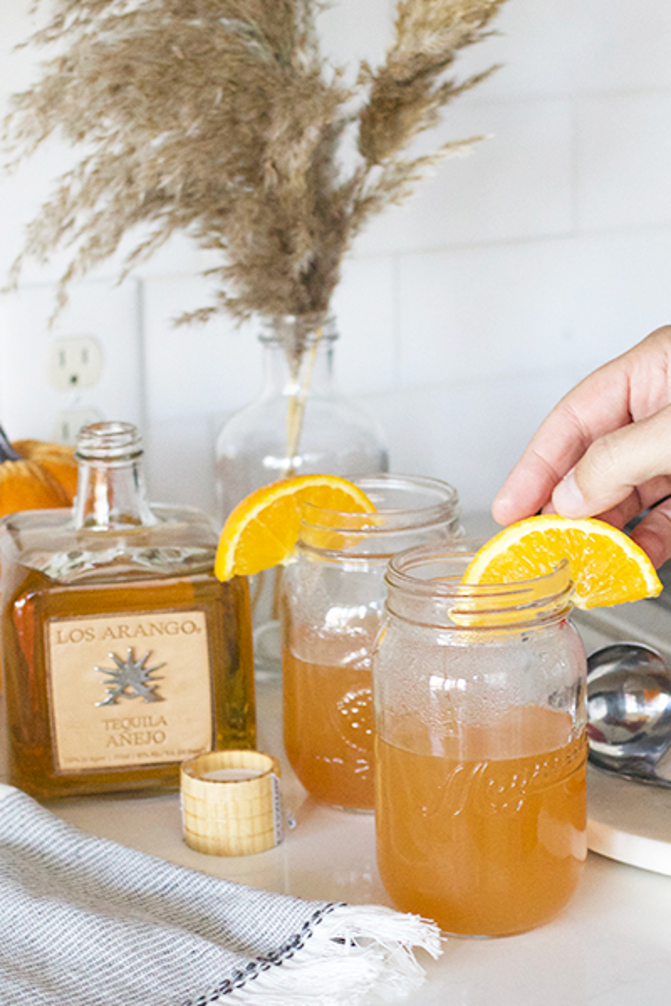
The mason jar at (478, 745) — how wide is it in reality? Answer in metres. It's about 0.071 m across.
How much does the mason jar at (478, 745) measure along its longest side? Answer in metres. I make the mason jar at (478, 745) about 0.135 m.
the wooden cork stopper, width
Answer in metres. 0.039 m or so.
